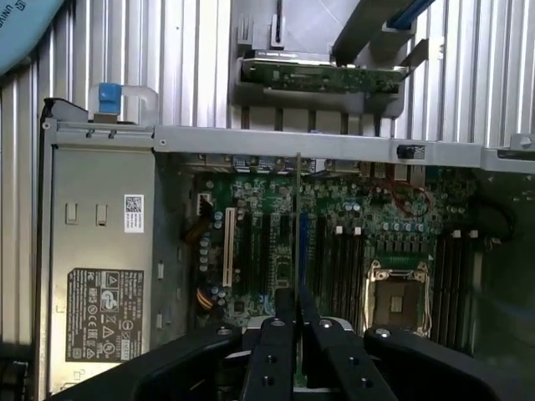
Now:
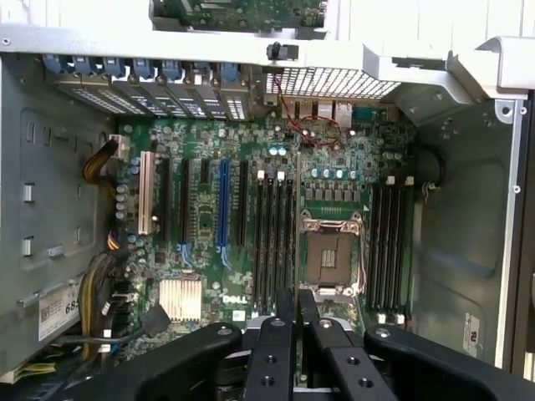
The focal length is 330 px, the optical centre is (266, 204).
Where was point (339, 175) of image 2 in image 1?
[408, 228]
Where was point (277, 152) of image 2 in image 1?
[352, 207]
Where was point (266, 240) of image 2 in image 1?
[339, 288]
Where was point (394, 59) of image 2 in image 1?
[499, 152]
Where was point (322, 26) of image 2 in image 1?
[396, 92]
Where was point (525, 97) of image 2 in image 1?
out of view
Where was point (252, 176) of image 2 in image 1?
[327, 229]
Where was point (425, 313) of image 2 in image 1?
[486, 356]
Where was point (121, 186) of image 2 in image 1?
[204, 240]
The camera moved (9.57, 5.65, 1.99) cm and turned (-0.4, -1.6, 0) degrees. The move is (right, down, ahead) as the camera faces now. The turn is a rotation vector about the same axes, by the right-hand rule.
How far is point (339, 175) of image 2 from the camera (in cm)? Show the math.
In image 1: (408, 228)
Lens distortion: small
With the camera's turn undone = (408, 228) rotated by (0.4, 1.6, 0) degrees = (419, 226)
Parallax in x = 419 - 339 = 80 px
Pixels from centre = 419 - 266 = 153 px
Depth = (focal length * move right - pixels from centre * move ahead) / parallax = (330 * 9.57 - 153 * 1.99) / 80 = (3158.1 - 304.47) / 80 = 2853.63 / 80 = 35.7 cm
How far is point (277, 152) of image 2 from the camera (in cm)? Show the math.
In image 1: (352, 207)
Lens distortion: small
With the camera's turn undone = (352, 207) rotated by (0.4, 1.6, 0) degrees = (362, 205)
Parallax in x = 362 - 277 = 85 px
Pixels from centre = 362 - 266 = 96 px
Depth = (focal length * move right - pixels from centre * move ahead) / parallax = (330 * 9.57 - 96 * 1.99) / 85 = (3158.1 - 191.04) / 85 = 2967.06 / 85 = 34.9 cm
